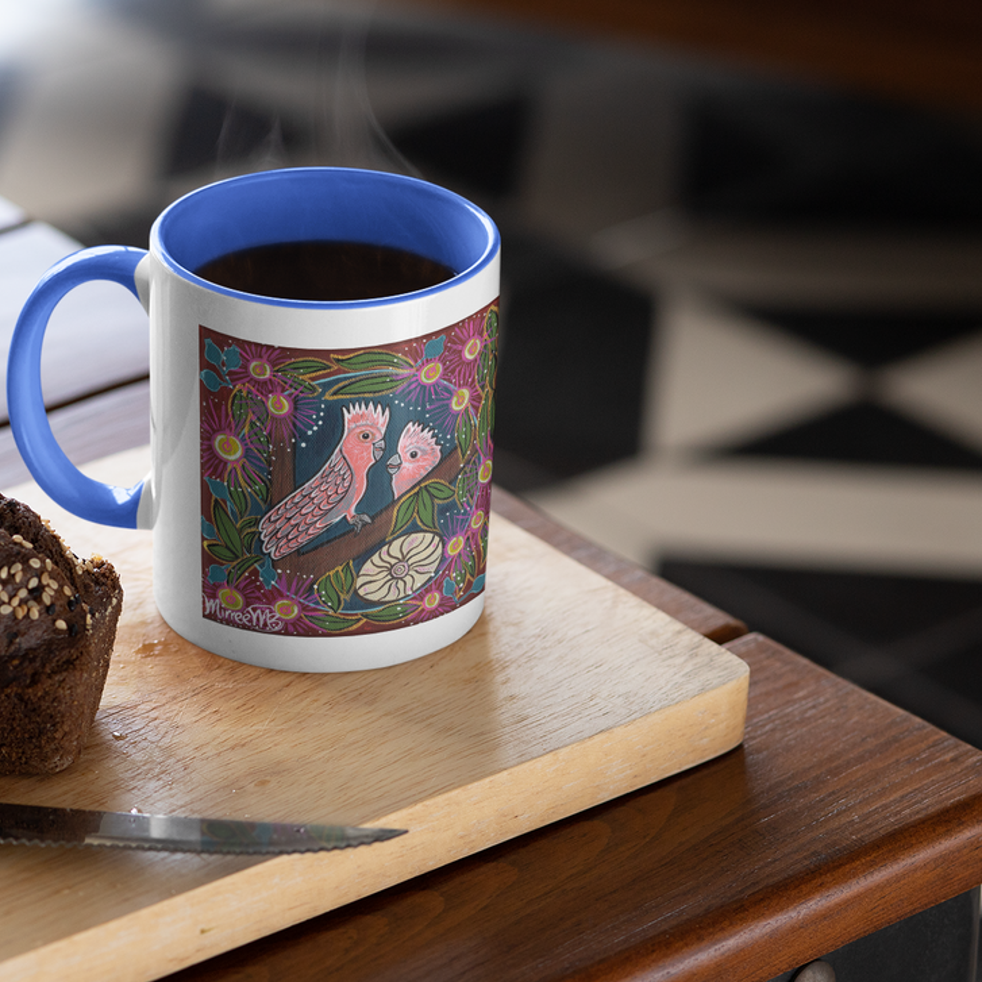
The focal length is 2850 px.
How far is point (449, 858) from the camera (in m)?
0.632
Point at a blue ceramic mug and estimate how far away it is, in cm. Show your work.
Location: (301, 414)
Edge pixels: (284, 172), (319, 670)
Span in pixels = √((319 − 284)² + (670 − 172)²) = 499 px
Real span ≈ 11.5 cm
Distance = focal length × real span / span in pixels = 2850 × 11.5 / 499 = 65.7 cm
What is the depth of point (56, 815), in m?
0.611
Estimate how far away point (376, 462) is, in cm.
64.2
